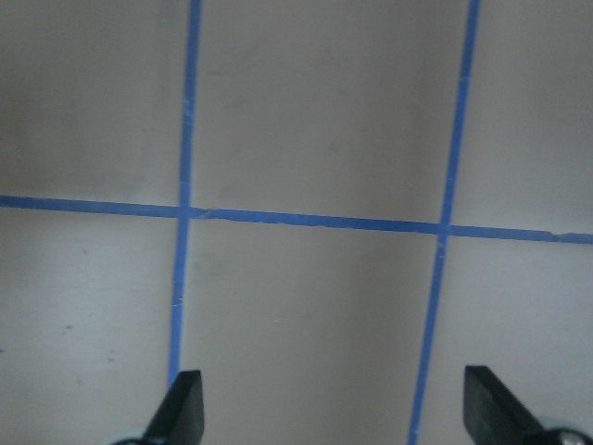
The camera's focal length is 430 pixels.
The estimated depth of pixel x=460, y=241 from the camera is 40.6 cm.
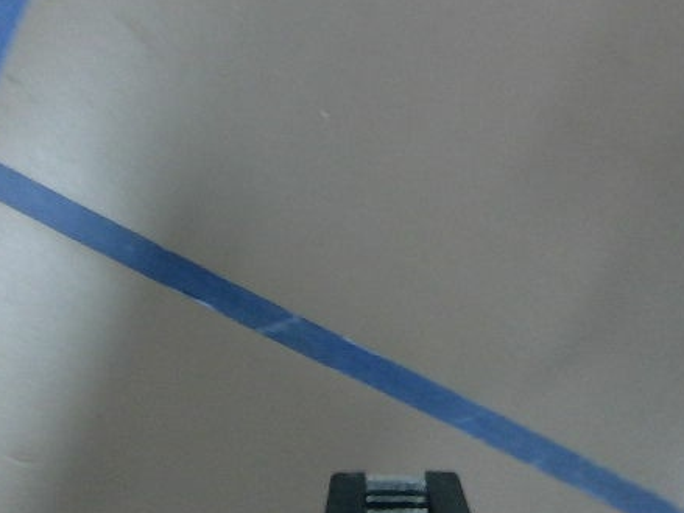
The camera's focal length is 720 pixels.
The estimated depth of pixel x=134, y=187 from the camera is 20.8 cm.
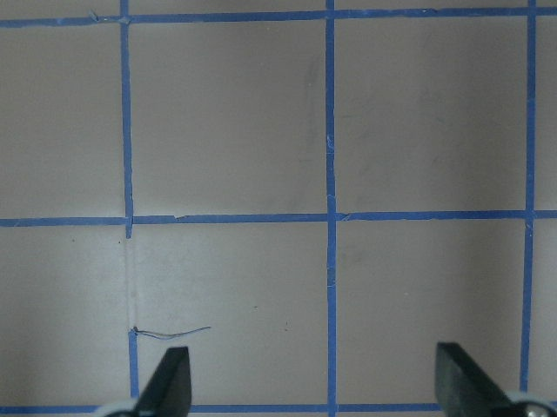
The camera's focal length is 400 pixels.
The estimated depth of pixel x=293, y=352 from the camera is 50.3 cm.
